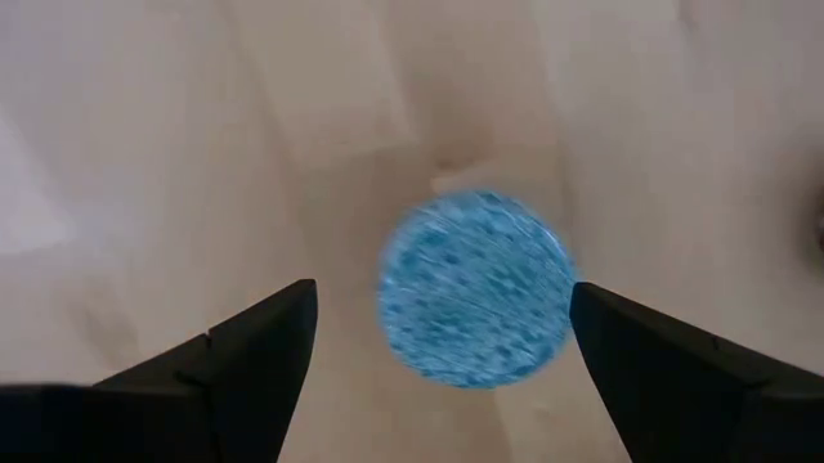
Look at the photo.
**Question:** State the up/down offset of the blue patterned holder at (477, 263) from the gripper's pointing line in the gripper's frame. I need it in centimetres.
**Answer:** Up by 0.4 centimeters.

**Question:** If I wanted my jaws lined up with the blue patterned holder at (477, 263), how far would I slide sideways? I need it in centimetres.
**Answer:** Right by 0.9 centimeters.

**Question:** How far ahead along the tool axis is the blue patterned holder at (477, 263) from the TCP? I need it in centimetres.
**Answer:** 1.6 centimeters.

